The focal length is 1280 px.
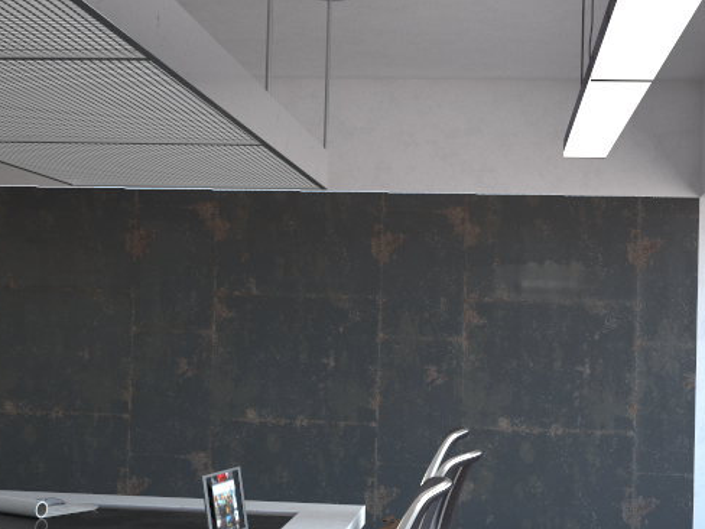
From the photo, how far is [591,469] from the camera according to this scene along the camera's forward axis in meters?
8.87

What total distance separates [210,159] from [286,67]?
3286mm

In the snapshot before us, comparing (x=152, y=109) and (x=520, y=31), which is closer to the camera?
(x=152, y=109)

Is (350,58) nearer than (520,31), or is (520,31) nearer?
(520,31)

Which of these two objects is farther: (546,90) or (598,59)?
(546,90)

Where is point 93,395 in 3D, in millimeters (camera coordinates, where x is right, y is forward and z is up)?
(-1881, 9311, -950)

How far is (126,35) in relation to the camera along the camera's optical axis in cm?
313

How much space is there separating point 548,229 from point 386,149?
4.19 feet

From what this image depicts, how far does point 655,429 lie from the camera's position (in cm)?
883

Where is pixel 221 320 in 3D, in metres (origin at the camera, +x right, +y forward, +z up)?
(-0.94, 9.22, -0.40)

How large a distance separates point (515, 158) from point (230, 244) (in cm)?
213

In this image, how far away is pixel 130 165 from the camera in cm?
600

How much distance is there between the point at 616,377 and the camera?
888 cm

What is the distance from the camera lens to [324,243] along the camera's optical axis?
917 centimetres

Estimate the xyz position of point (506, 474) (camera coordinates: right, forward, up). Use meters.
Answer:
(1.08, 8.94, -1.47)

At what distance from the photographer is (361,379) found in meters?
9.09

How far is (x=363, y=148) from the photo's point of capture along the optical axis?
917cm

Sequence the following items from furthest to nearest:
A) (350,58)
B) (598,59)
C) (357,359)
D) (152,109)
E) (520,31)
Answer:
(357,359), (350,58), (520,31), (152,109), (598,59)

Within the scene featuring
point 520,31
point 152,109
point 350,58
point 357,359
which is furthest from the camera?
point 357,359

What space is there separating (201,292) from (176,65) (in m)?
5.75

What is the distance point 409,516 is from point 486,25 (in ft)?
14.7

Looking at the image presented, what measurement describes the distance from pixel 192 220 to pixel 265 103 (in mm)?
4480

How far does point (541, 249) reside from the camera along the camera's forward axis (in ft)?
29.5
